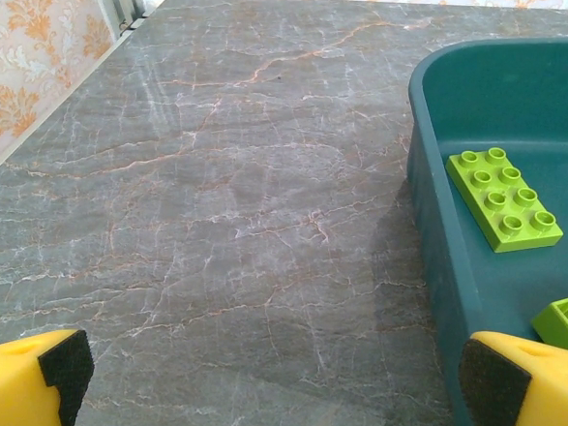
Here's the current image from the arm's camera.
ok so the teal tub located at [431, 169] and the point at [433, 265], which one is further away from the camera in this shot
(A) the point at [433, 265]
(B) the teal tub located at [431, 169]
A
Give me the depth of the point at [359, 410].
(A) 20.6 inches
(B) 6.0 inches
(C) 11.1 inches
B
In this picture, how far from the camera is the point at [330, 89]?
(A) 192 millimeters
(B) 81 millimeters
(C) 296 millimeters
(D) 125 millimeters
C
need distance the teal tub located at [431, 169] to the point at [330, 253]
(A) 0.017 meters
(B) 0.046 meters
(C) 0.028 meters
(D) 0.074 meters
D
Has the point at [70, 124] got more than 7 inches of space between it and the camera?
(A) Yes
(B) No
A
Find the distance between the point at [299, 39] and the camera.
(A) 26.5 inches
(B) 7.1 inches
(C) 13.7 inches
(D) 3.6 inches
C
